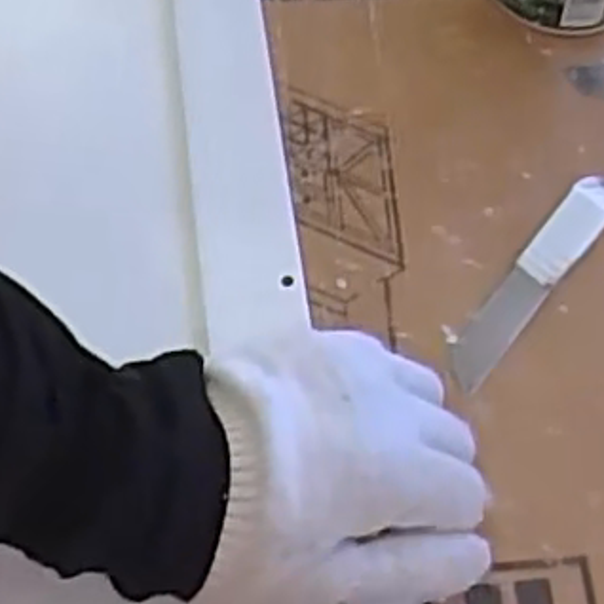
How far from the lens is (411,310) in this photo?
0.46 metres

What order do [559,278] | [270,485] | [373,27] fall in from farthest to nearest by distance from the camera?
[373,27] > [559,278] > [270,485]

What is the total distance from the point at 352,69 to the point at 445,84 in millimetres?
43

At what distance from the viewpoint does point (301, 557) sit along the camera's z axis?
1.233ft

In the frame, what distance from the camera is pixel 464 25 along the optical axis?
1.714ft

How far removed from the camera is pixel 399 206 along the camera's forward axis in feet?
1.58

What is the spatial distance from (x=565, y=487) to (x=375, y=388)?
0.294ft

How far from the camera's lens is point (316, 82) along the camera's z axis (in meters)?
0.51

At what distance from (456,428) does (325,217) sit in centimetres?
11.9

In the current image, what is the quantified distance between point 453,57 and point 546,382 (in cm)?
16.2

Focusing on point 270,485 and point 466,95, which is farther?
point 466,95

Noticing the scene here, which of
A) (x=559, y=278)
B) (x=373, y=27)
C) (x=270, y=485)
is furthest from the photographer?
(x=373, y=27)

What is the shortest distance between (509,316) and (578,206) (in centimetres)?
5.9

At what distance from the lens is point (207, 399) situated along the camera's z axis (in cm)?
40.8

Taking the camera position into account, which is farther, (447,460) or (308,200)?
(308,200)

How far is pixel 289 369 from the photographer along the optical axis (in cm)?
40.5

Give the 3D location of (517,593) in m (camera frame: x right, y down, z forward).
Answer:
(0.077, 0.103, 0.413)

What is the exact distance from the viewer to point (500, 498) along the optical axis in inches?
16.71

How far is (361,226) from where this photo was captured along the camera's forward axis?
48.1 centimetres

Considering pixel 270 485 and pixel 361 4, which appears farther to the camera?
pixel 361 4

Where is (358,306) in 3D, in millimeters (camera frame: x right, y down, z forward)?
(23, 2, 465)

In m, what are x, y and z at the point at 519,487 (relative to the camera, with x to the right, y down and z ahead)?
(0.081, 0.068, 0.427)

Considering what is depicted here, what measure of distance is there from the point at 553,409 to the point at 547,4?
18.4cm
